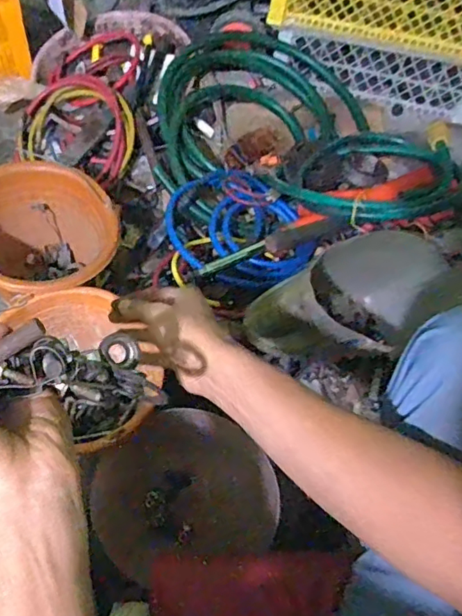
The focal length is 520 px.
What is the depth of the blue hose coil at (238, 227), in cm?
87.4
